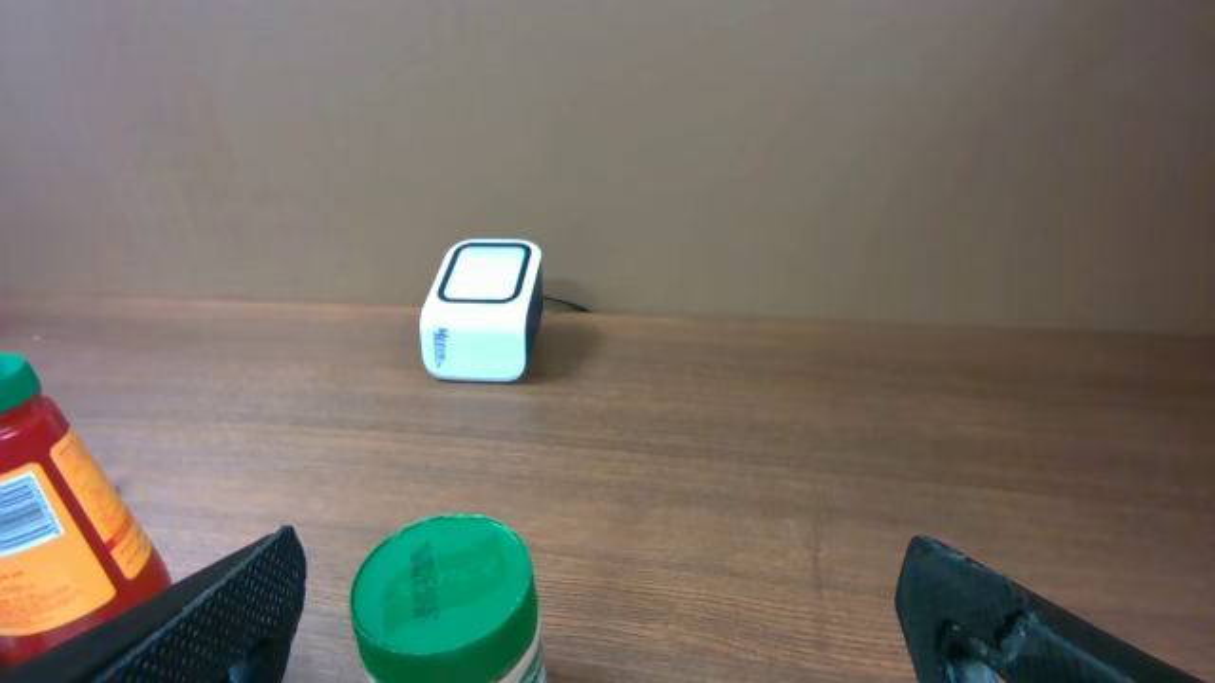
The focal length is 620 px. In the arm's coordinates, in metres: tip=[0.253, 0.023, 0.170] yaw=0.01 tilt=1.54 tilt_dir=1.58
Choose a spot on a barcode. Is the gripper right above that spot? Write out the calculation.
Barcode: at (27, 515)
Going straight down, the gripper lands: below the picture
Error right in the picture ≈ -0.222 m
Error up in the picture ≈ 0.110 m
Picture right, in the arm's axes = (cos(yaw), sin(yaw)) = (cos(0.01), sin(0.01)) = (1.000, 0.010)
Picture up, in the arm's axes = (-sin(yaw), cos(yaw)) = (-0.010, 1.000)
Move = error right × picture right + error up × picture up = -0.222 × (1.000, 0.010) + 0.110 × (-0.010, 1.000) = (-0.223, 0.108) m
Target = tip + move = (0.253, 0.023) + (-0.223, 0.108) = (0.030, 0.131) m
Distance to move = √((-0.223)² + 0.108²) = 0.248 m
Lined up (within 0.02 m)? 0.248 ≥ 0.02, so no
